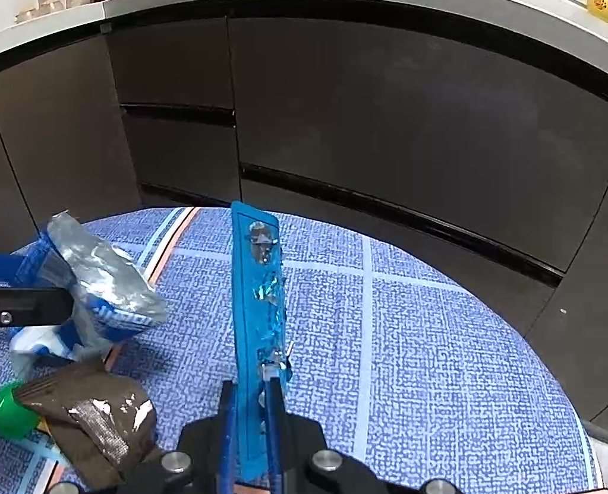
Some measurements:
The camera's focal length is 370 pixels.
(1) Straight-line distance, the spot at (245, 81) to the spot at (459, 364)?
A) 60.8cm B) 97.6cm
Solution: A
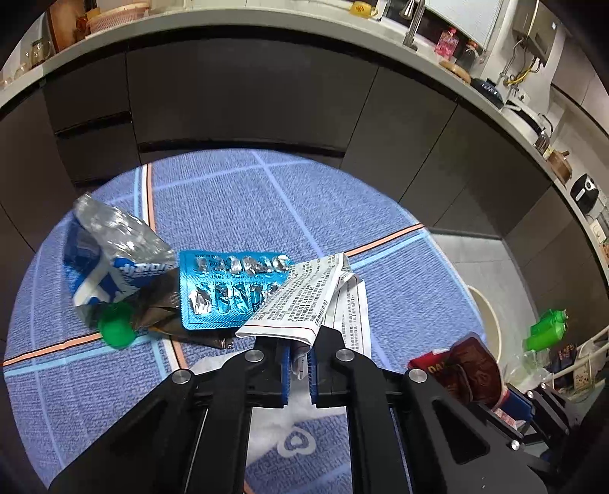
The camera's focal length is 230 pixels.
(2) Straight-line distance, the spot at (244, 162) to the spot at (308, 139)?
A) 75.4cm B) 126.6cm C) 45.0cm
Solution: C
